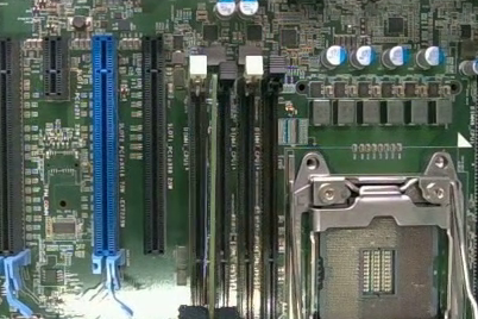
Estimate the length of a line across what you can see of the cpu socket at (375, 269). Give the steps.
True size: about 7.8 cm
Opposite edges: (287, 269), (469, 269)
Apparent size = 469 - 287 = 182 px
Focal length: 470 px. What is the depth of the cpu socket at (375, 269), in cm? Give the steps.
Depth = focal length * true size / apparent size = 470 * 7.8 / 182 = 20.1 cm
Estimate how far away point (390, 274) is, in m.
0.20
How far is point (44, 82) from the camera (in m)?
0.20
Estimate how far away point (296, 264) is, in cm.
19.5
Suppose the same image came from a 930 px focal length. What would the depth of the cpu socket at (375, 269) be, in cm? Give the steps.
Depth = focal length * true size / apparent size = 930 * 7.8 / 182 = 39.9 cm
